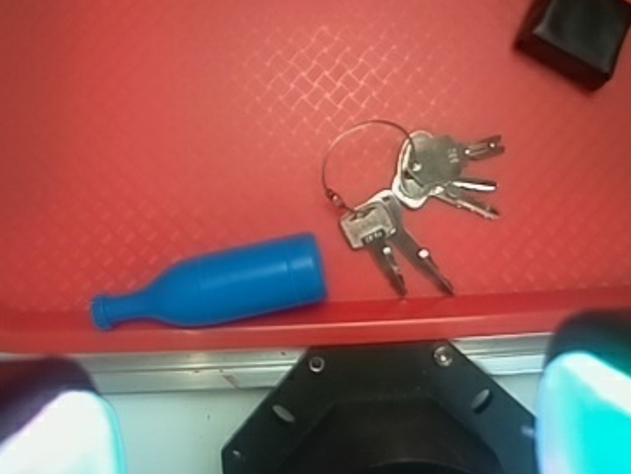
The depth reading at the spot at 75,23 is 28.8 cm.
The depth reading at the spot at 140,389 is 29.2 cm.
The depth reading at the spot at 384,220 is 27.8 cm.
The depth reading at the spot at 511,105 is 28.1 cm.
